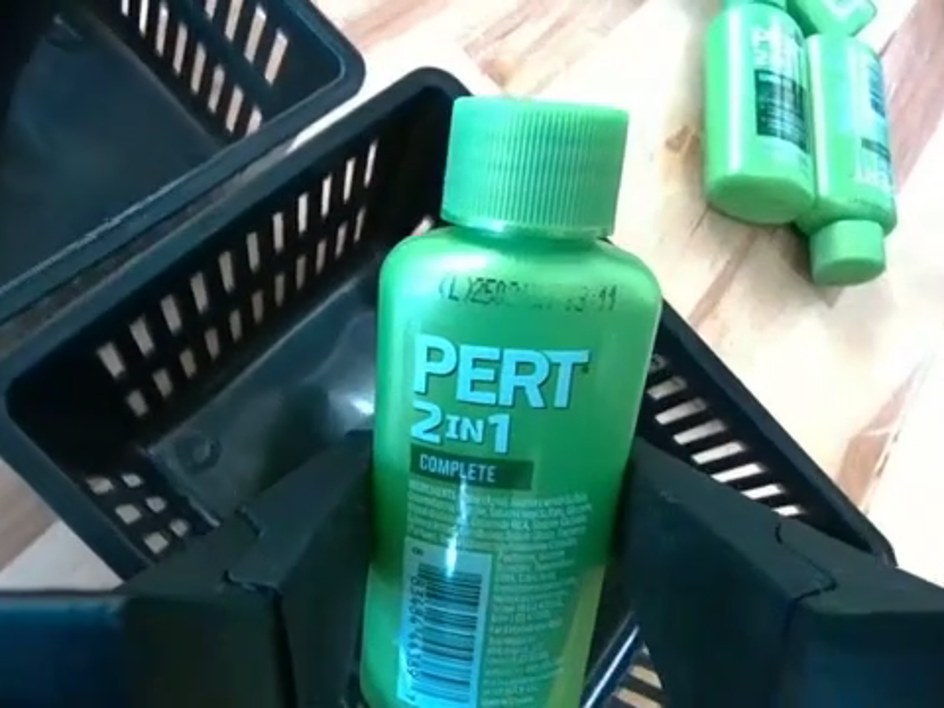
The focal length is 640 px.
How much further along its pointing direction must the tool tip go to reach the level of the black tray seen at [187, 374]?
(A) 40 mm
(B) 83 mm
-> A
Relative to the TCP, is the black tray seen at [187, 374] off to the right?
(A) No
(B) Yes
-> A
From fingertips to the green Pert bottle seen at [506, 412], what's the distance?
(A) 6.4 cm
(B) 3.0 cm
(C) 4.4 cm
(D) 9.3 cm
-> B
